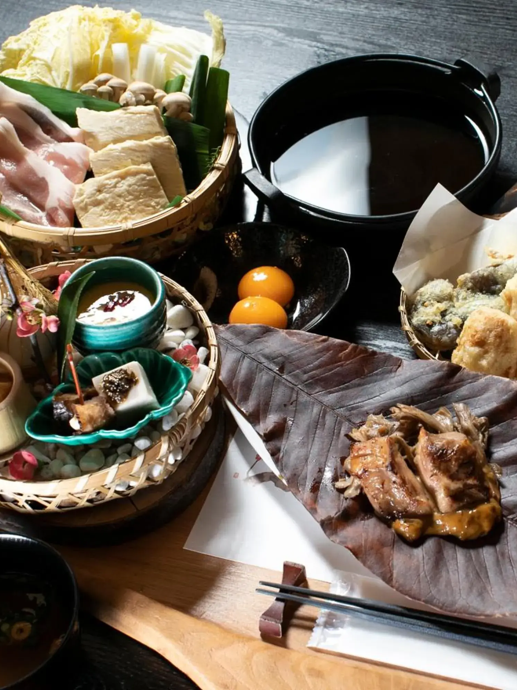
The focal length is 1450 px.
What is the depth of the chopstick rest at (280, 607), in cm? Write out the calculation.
Edges: (300, 564), (266, 641)
Physical size ≈ 5.4 cm
Size in pixels = √((300 − 266)² + (641 − 564)²) = 84 px
Depth = focal length × physical size ÷ size in pixels = 1450 × 5.4 ÷ 84 = 93.2 cm
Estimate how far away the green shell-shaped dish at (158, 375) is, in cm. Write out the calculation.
Edges: (35, 406), (186, 388)
Physical size ≈ 10.2 cm
Size in pixels = √((186 − 35)² + (406 − 388)²) = 152 px
Depth = focal length × physical size ÷ size in pixels = 1450 × 10.2 ÷ 152 = 97.3 cm
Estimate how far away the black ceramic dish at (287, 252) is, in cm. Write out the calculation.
Edges: (171, 266), (349, 282)
Physical size ≈ 13.9 cm
Size in pixels = √((349 − 171)² + (282 − 266)²) = 179 px
Depth = focal length × physical size ÷ size in pixels = 1450 × 13.9 ÷ 179 = 112.6 cm
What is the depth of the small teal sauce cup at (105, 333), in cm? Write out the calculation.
Edges: (58, 308), (166, 308)
Physical size ≈ 7.3 cm
Size in pixels = 166 − 58 = 108 px
Depth = focal length × physical size ÷ size in pixels = 1450 × 7.3 ÷ 108 = 98.0 cm
